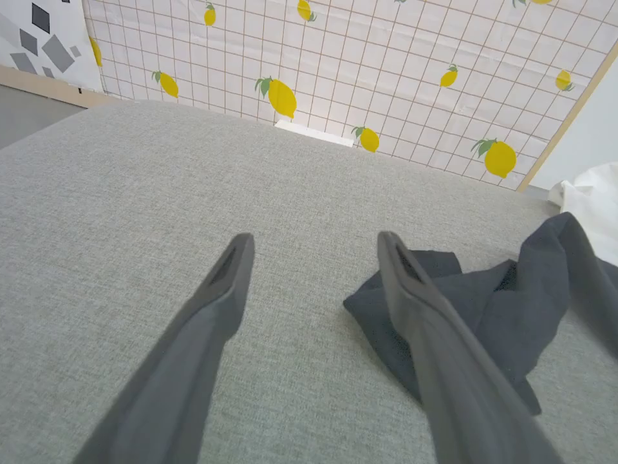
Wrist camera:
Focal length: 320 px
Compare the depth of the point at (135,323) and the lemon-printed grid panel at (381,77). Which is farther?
Between the point at (135,323) and the lemon-printed grid panel at (381,77), the greater distance from the camera belongs to the lemon-printed grid panel at (381,77).
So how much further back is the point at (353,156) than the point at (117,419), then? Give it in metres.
The point at (353,156) is more remote from the camera than the point at (117,419) by 0.292 m.
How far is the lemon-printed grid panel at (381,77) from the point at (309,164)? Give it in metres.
Between the lemon-printed grid panel at (381,77) and the point at (309,164), the distance is 0.563 m.
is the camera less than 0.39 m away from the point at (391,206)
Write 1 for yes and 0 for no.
1
